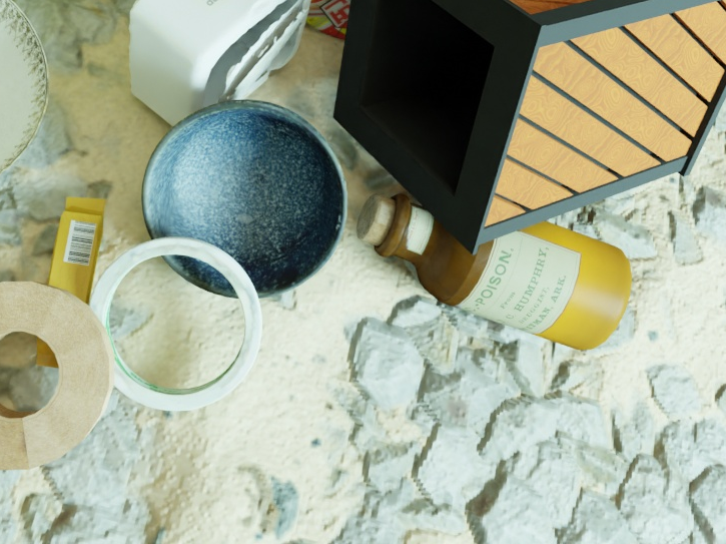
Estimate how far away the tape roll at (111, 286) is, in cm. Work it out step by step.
Endpoints: (175, 237), (175, 411)
Physical size ≈ 9.5 cm
Size in pixels = 411 - 237 = 174 px
Focal length ≈ 920 px
Depth = focal length * physical size / size in pixels = 920 * 9.5 / 174 = 50.2 cm
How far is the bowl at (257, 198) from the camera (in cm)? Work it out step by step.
Endpoints: (142, 198), (347, 198)
Physical size ≈ 11.8 cm
Size in pixels = 347 - 142 = 205 px
Depth = focal length * physical size / size in pixels = 920 * 11.8 / 205 = 53.0 cm
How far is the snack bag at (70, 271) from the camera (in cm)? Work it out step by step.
Endpoints: (85, 197), (55, 367)
Physical size ≈ 9.7 cm
Size in pixels = sqrt((85 - 55)^2 + (367 - 197)^2) = 173 px
Depth = focal length * physical size / size in pixels = 920 * 9.7 / 173 = 51.6 cm
